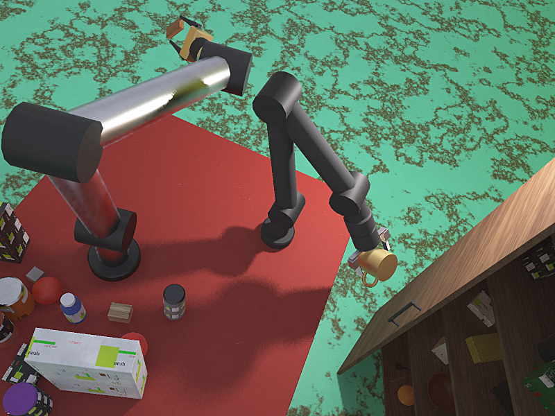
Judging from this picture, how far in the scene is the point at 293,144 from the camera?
1050mm

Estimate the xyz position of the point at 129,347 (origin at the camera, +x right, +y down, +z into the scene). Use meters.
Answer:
(-0.278, 0.262, 0.856)

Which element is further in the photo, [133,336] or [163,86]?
[133,336]

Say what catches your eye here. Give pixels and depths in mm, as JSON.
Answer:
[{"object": "bottle", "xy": [73, 308], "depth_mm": 1073}, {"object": "block", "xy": [35, 274], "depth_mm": 1163}, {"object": "box", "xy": [88, 362], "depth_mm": 829}, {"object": "jar", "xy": [27, 401], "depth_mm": 923}]

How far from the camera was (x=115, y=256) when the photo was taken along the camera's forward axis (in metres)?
1.156

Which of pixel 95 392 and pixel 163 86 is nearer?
pixel 163 86

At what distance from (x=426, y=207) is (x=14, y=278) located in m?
1.927

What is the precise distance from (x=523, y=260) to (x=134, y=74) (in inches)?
81.97

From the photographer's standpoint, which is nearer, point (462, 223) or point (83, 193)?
point (83, 193)

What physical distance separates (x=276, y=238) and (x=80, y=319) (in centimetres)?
56.1

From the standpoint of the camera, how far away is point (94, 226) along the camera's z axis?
972mm

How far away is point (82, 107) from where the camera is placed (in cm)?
74.1

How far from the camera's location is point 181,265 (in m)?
1.280

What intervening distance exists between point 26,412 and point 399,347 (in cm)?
146.5

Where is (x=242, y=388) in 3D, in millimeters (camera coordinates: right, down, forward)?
(-88, 453, 1145)

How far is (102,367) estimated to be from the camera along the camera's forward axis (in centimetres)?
83.0

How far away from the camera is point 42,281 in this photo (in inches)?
44.35

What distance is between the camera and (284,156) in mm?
1055
